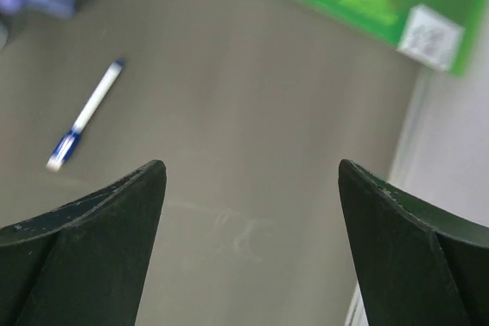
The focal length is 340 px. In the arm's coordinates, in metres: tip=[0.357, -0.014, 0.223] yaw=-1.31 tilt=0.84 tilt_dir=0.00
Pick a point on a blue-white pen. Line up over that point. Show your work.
Blue-white pen: at (66, 144)
Going straight down, the gripper lands at: (198, 127)
Offset right in the picture ≈ -0.121 m
Offset up in the picture ≈ -0.014 m
Picture right, in the arm's axes = (cos(yaw), sin(yaw)) = (cos(-1.31), sin(-1.31)) = (0.258, -0.966)
Picture up, in the arm's axes = (-sin(yaw), cos(yaw)) = (0.966, 0.258)
Move = offset right × picture right + offset up × picture up = -0.121 × (0.258, -0.966) + (-0.014) × (0.966, 0.258) = (-0.045, 0.113) m
Target = tip + move = (0.357, -0.014) + (-0.045, 0.113) = (0.312, 0.099) m
Distance to move = √((-0.045)² + 0.113²) = 0.122 m
Lined up before moving (within 0.02 m)? 0.122 ≥ 0.02, so no
